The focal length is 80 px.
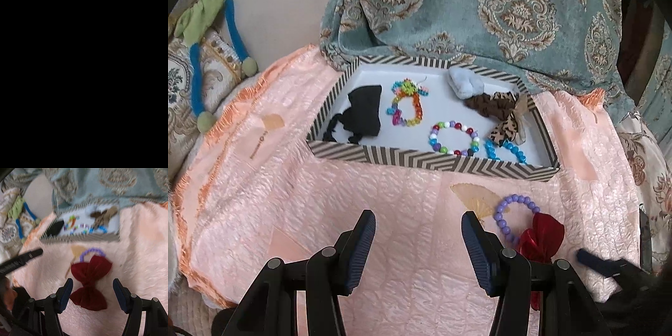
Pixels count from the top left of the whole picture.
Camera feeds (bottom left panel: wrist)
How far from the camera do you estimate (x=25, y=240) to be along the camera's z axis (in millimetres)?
555

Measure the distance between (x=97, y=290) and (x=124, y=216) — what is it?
265mm

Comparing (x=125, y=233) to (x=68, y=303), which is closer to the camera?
(x=68, y=303)

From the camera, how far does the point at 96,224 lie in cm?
23.5

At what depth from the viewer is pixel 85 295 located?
0.126 meters

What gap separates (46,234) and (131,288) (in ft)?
1.164

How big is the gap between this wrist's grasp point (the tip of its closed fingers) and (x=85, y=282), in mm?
22

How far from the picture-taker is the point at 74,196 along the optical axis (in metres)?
0.422

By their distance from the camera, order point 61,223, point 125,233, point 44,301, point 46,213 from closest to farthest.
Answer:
point 44,301 → point 125,233 → point 61,223 → point 46,213

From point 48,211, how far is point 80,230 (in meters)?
0.583

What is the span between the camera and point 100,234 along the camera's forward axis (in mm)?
190

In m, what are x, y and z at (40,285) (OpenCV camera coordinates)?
(-0.142, 0.101, 0.209)

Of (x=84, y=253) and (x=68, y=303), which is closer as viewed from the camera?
(x=68, y=303)

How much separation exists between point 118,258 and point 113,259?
1.3 centimetres

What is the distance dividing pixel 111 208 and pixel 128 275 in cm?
22.5

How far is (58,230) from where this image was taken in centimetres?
33.1

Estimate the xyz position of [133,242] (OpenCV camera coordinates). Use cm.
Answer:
(11.6, -2.5, 16.3)

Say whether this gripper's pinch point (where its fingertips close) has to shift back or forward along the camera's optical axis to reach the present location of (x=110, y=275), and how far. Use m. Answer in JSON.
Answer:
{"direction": "forward", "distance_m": 0.024}

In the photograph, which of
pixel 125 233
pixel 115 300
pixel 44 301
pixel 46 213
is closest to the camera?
pixel 44 301

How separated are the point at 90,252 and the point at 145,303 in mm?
170

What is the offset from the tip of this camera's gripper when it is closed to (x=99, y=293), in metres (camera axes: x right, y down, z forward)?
(0.015, 0.027, 0.006)

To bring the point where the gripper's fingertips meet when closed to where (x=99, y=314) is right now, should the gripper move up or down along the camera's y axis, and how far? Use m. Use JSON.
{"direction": "down", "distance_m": 0.063}

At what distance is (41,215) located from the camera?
2.325 feet

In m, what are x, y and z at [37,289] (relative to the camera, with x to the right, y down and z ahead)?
(-0.155, 0.115, 0.206)

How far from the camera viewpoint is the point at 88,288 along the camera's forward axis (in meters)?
0.137

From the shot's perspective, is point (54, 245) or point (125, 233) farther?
point (54, 245)

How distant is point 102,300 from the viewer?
118 mm
